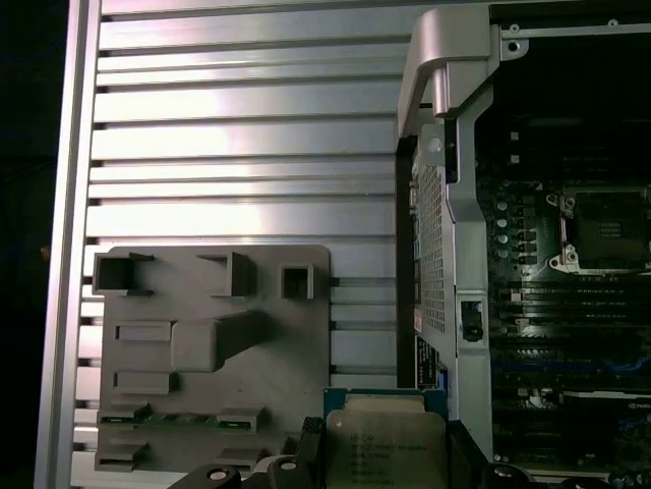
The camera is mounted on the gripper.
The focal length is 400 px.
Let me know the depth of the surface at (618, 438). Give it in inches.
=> 12.7 in
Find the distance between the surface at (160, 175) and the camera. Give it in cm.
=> 40.3 cm
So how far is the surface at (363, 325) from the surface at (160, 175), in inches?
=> 9.8 in
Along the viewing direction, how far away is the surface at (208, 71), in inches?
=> 16.1 in
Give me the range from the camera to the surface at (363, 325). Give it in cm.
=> 37.0 cm
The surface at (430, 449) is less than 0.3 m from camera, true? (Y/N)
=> Y
